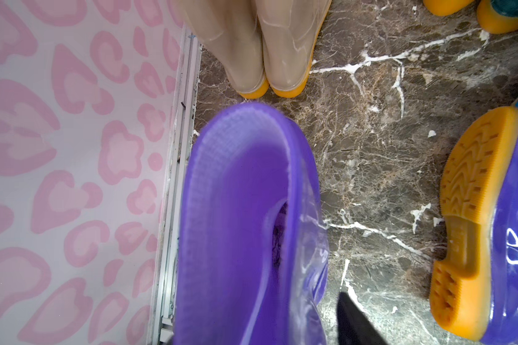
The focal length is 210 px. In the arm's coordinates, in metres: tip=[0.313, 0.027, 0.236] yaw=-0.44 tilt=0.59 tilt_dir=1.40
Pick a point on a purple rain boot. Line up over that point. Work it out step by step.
Purple rain boot: at (506, 284)
Going straight down, the gripper lands at: (302, 235)
Gap right in the picture ≈ 0.204 m
Gap up in the picture ≈ -0.032 m
Picture right, in the arm's axes = (cos(yaw), sin(yaw)) = (cos(-0.44), sin(-0.44)) = (0.905, -0.426)
Picture up, in the arm's axes = (-sin(yaw), cos(yaw)) = (0.426, 0.905)
Move = gap right · picture right + gap up · picture up = 0.204 · (0.905, -0.426) + (-0.032) · (0.426, 0.905) = (0.171, -0.116) m
New position = tip + move = (0.313, 0.027) + (0.171, -0.116) = (0.484, -0.089) m
Distance to move = √(0.171² + (-0.116)²) = 0.207 m
Already lined up (within 0.02 m)? 0.207 ≥ 0.02, so no
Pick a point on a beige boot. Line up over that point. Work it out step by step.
Beige boot: at (221, 21)
Going straight down, the gripper lands at: (302, 235)
Gap right in the picture ≈ -0.055 m
Gap up in the picture ≈ 0.191 m
Picture right, in the arm's axes = (cos(yaw), sin(yaw)) = (cos(-0.44), sin(-0.44)) = (0.905, -0.426)
Picture up, in the arm's axes = (-sin(yaw), cos(yaw)) = (0.426, 0.905)
Move = gap right · picture right + gap up · picture up = -0.055 · (0.905, -0.426) + 0.191 · (0.426, 0.905) = (0.032, 0.196) m
New position = tip + move = (0.313, 0.027) + (0.032, 0.196) = (0.345, 0.223) m
Distance to move = √(0.032² + 0.196²) = 0.199 m
Already lined up (within 0.02 m)? 0.199 ≥ 0.02, so no
